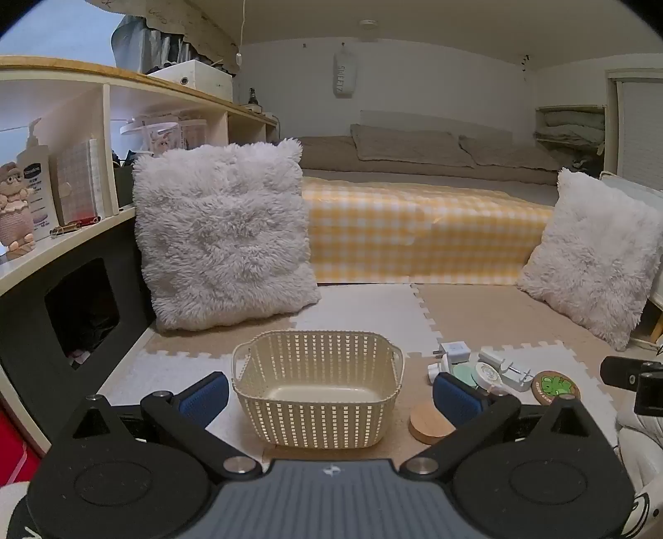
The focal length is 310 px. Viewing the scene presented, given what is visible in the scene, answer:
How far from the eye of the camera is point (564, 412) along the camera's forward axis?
7.1 centimetres

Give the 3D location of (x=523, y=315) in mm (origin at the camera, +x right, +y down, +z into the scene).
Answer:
(449, 32, 618)

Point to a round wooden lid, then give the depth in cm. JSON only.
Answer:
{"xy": [429, 423], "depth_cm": 36.4}

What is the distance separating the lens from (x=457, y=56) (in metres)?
1.534

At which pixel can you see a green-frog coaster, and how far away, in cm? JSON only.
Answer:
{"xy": [555, 388], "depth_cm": 39.6}

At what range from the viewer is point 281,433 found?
334 mm

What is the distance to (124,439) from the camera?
0.060 meters

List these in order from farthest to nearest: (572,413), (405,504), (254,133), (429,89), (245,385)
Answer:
1. (429,89)
2. (254,133)
3. (245,385)
4. (572,413)
5. (405,504)

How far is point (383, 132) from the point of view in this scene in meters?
1.747

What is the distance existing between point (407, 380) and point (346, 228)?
14.94 inches

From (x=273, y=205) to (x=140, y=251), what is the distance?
299 mm

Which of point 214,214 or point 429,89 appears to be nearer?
point 214,214

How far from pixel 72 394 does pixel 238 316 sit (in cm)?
35.4

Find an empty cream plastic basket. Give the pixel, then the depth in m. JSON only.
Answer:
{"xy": [317, 423], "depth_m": 0.319}

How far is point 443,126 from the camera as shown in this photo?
183.5cm

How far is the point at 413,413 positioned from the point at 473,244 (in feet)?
1.652

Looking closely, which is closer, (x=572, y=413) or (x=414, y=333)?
(x=572, y=413)

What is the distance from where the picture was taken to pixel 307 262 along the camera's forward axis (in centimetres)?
67.1

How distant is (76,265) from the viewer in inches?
14.61

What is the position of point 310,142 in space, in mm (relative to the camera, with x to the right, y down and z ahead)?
(-122, -962, 1695)
